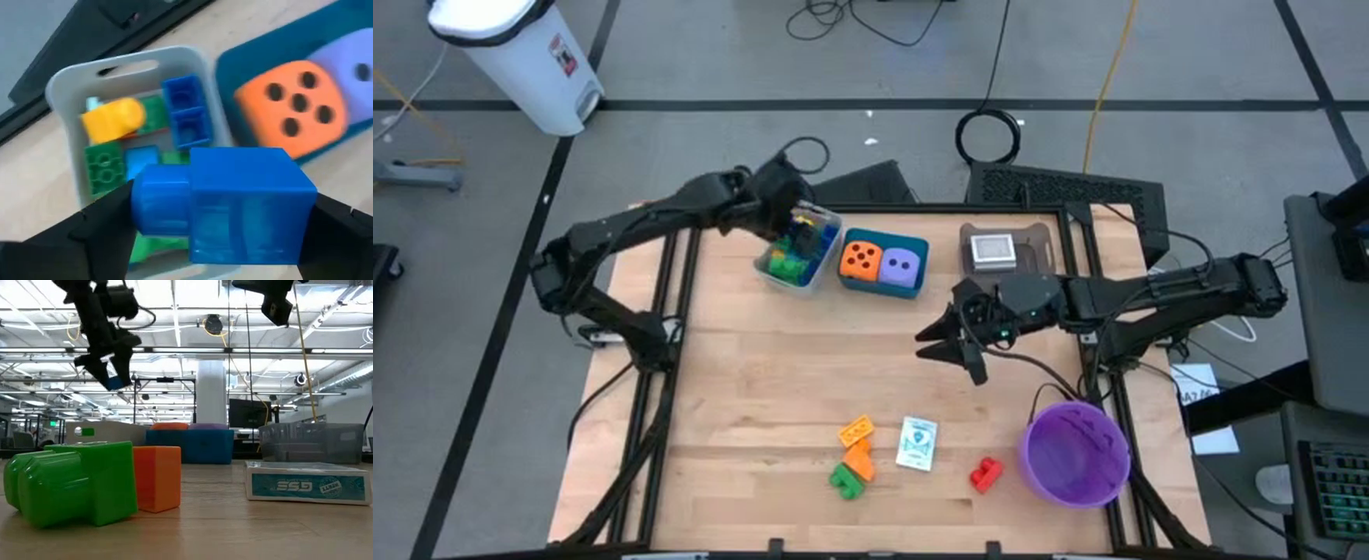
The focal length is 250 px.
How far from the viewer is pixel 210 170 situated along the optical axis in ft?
0.281

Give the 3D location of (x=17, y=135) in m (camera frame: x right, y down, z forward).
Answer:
(-0.191, -0.005, 0.277)

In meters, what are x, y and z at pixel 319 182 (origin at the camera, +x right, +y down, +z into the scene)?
(0.154, 0.049, 0.293)

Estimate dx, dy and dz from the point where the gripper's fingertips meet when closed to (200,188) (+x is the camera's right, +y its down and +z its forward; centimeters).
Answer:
(-0.3, -0.6, -3.3)

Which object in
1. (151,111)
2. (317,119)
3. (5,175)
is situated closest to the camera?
(317,119)

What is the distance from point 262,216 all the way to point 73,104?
0.709ft

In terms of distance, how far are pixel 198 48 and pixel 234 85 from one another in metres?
0.099

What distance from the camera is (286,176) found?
0.082m

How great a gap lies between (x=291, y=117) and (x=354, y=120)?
0.068m

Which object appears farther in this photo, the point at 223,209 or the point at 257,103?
the point at 257,103

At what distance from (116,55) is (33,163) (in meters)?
0.154

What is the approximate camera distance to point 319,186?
0.292m

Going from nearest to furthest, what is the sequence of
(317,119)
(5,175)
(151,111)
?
(317,119), (151,111), (5,175)

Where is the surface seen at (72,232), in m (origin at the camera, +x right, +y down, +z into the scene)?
(-0.028, 0.023, 0.061)

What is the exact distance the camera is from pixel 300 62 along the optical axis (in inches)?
8.86

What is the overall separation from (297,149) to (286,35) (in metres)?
0.114

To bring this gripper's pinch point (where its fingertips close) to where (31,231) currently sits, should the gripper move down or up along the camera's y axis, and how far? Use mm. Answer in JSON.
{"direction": "down", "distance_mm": 78}

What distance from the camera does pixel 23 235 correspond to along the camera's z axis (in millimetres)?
262

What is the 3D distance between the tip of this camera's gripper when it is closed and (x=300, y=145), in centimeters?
13.6

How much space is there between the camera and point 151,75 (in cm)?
25.3

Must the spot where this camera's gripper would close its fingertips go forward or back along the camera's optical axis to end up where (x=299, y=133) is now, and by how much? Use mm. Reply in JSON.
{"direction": "forward", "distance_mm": 103}

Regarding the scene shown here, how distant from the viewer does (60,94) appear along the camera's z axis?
0.217 m

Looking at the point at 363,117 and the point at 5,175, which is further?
the point at 5,175

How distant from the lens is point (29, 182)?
0.888 ft

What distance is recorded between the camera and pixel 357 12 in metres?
0.254

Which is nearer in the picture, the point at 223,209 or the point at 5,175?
the point at 223,209
